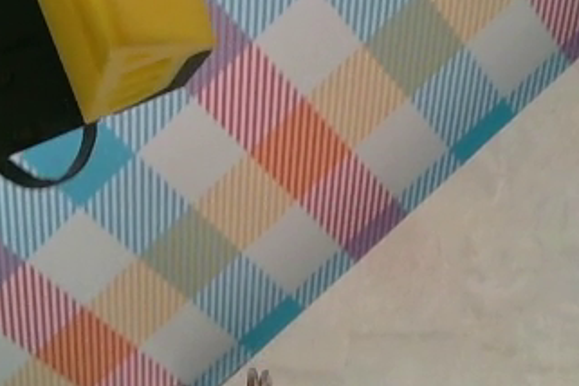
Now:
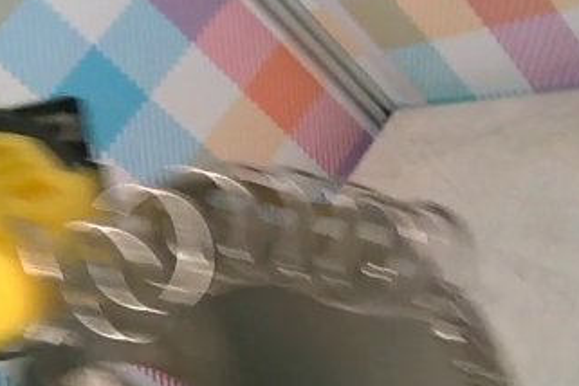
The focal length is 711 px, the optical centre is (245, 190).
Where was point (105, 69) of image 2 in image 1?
out of view
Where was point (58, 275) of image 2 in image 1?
moved
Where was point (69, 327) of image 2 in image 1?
moved
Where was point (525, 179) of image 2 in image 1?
out of view
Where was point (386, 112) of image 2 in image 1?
out of view
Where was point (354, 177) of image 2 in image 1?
out of view
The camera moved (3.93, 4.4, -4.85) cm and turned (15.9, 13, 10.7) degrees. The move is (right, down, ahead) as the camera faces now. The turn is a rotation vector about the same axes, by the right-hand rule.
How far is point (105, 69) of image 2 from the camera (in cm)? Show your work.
In image 1: out of view, so can't triangulate
Depth: about 82.0 cm
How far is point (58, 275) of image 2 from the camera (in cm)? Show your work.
In image 1: it moved, so can't triangulate
Depth: about 13.5 cm
